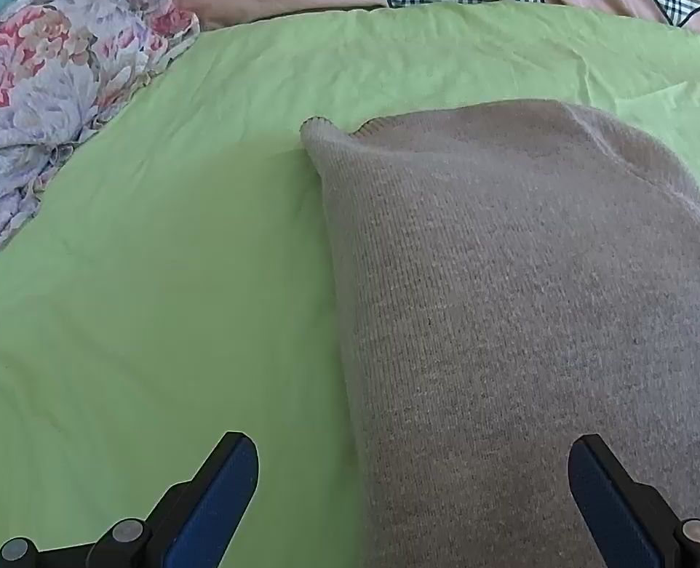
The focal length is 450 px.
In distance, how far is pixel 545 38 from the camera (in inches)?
16.32

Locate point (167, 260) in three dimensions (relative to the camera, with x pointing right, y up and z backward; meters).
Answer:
(-0.121, 0.017, -0.281)

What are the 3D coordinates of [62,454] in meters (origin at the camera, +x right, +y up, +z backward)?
(-0.156, -0.085, -0.191)

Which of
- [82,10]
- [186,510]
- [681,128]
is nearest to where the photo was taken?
[186,510]

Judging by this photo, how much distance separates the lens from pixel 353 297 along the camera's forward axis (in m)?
0.17

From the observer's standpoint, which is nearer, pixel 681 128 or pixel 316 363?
pixel 316 363

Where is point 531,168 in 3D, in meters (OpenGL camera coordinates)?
(0.097, 0.065, -0.227)

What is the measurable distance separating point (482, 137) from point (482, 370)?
0.18 meters

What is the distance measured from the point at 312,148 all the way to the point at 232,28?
1.229 ft

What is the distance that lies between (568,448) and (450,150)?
18.3cm

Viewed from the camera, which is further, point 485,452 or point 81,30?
point 81,30

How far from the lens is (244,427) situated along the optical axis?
0.636ft

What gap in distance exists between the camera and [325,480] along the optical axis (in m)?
0.17

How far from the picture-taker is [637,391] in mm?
134

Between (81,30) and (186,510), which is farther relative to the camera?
(81,30)

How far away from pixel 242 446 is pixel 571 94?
403mm

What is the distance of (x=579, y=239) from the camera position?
172 millimetres

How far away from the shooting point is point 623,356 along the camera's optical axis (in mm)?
140

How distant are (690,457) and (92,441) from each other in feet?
0.88

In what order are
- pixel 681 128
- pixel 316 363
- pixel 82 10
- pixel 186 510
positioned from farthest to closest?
pixel 82 10 → pixel 681 128 → pixel 316 363 → pixel 186 510

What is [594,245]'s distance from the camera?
169 millimetres

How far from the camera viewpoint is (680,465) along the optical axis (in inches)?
4.66

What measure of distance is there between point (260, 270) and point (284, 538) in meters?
0.15
